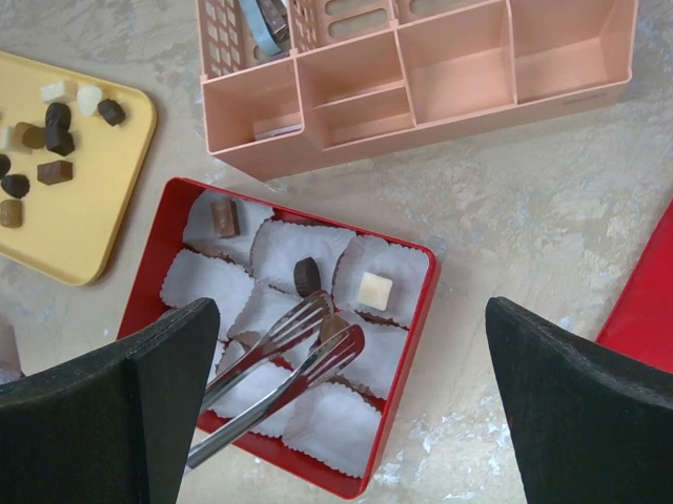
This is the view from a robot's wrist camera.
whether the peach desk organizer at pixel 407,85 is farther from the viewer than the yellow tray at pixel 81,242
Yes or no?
No.

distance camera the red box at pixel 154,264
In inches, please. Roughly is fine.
17 in.

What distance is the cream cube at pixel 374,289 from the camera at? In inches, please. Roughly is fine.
15 in.

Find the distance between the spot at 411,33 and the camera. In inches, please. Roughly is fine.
13 in.

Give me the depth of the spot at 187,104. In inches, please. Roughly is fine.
19 in.

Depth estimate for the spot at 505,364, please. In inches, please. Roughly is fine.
5 in.

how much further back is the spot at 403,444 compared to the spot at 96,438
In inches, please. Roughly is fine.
12 in.

